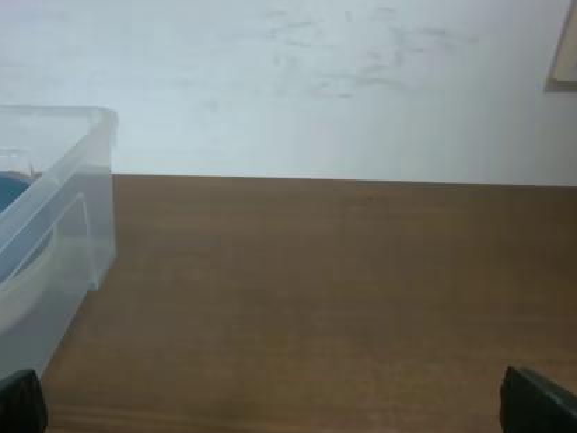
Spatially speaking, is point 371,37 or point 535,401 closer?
point 535,401

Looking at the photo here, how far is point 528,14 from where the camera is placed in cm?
55.0

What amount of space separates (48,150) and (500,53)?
0.523 meters

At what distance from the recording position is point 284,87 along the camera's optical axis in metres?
0.578

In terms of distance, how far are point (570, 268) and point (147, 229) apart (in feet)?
1.426

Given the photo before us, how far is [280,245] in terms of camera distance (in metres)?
0.472

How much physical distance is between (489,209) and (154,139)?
435 mm

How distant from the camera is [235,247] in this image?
0.465m

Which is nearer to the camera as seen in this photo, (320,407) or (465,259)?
(320,407)

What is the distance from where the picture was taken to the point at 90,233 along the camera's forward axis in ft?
1.211

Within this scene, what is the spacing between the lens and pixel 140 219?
0.508 m

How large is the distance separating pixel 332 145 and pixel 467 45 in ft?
0.650

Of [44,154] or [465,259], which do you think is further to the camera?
[465,259]

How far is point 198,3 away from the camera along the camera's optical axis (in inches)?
20.91

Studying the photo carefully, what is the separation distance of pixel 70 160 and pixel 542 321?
389 mm

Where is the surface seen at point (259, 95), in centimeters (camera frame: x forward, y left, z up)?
(58.2, 3.8, 15.3)

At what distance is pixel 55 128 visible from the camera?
40.2 cm

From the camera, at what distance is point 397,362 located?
336mm

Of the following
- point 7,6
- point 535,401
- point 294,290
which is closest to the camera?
point 535,401

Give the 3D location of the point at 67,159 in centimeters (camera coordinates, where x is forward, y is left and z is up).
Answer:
(30.0, 15.0, 3.9)

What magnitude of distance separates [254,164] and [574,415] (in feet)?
1.859

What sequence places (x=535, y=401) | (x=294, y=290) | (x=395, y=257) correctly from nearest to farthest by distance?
(x=535, y=401), (x=294, y=290), (x=395, y=257)

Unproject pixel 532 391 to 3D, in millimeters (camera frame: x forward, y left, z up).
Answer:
(83, -44, -32)
